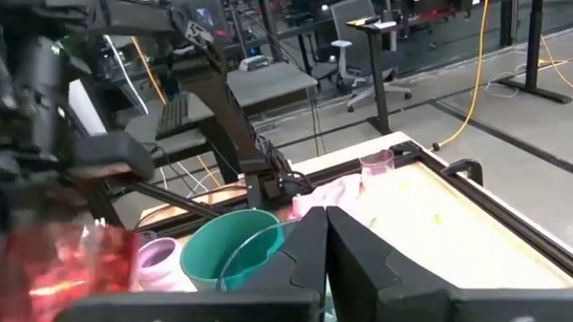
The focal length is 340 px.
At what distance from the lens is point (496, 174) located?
2.185 meters

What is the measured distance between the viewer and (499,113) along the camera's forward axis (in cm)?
291.5

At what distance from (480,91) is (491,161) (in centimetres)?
144.0

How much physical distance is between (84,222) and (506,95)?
377.1 cm

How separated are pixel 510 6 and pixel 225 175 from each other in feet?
15.808

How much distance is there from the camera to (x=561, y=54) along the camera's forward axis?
146.27 inches

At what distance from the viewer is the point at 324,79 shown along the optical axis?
14.566ft

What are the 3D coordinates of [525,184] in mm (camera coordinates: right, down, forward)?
(1463, 141, 2032)

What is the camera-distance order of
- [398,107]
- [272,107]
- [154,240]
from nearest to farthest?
[154,240], [272,107], [398,107]

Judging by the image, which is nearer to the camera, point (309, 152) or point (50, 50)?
point (50, 50)

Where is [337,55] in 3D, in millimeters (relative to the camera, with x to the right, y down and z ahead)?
(540, -1118, 3593)

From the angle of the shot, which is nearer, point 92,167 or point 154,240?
point 92,167

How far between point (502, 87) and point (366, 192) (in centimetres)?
340.6

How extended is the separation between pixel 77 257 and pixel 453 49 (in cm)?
496.0

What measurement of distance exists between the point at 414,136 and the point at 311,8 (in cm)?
203.1

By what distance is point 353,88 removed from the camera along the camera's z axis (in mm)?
4159

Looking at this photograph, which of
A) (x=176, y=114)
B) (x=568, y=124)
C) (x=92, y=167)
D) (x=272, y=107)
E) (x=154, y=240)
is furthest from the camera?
(x=568, y=124)

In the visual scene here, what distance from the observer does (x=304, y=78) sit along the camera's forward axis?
131.7 cm

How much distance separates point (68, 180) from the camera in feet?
0.834

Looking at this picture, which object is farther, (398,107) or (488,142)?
(398,107)

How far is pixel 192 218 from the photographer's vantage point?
83.2cm

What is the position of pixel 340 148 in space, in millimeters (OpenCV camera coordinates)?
(483, -112, 3029)

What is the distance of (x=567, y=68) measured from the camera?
338.7cm
